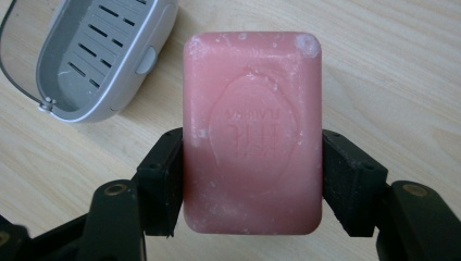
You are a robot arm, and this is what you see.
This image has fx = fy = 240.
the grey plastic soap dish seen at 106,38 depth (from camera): 17.1 cm
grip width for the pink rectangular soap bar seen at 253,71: 4.9 cm
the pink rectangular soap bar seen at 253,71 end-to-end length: 7.1 cm
